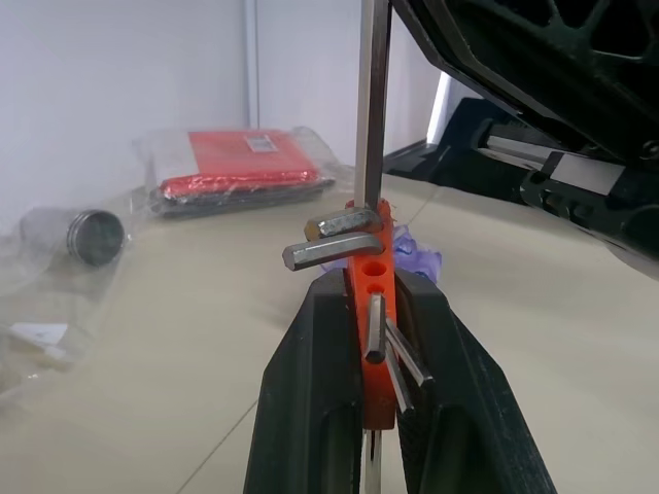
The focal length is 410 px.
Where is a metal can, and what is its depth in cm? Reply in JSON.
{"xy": [89, 237], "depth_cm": 38.7}
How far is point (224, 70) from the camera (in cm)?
87.8
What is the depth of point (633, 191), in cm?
8.2
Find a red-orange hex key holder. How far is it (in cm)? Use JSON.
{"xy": [372, 278], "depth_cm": 7.9}
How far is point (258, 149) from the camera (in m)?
0.577
